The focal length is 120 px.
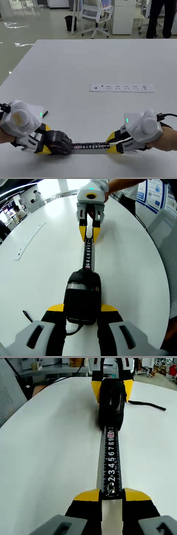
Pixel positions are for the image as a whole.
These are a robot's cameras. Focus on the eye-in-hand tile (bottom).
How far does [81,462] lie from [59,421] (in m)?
0.116

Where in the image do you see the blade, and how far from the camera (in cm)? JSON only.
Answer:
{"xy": [111, 458], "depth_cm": 15.4}

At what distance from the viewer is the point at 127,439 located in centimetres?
19.4

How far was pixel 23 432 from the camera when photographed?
22.0cm

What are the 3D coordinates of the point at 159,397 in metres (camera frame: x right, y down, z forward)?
(0.251, -0.178, 0.330)

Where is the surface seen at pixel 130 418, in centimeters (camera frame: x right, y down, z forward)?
(9.2, -6.2, 23.7)

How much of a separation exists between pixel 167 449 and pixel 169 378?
17.591 ft

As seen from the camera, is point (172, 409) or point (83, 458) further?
point (172, 409)

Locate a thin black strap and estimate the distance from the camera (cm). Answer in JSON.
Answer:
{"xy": [147, 403], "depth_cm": 27.9}

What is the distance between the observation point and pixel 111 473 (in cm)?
13.9

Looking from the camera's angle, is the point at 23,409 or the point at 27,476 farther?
the point at 23,409

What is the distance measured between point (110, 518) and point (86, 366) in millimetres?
1095

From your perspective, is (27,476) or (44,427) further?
(44,427)

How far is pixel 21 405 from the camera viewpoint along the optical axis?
0.323 metres

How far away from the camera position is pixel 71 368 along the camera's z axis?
840 mm

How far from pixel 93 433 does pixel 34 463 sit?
11.6 cm

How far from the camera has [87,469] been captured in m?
0.160

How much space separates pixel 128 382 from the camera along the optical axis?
19.3 centimetres

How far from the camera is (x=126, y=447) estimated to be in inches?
7.16
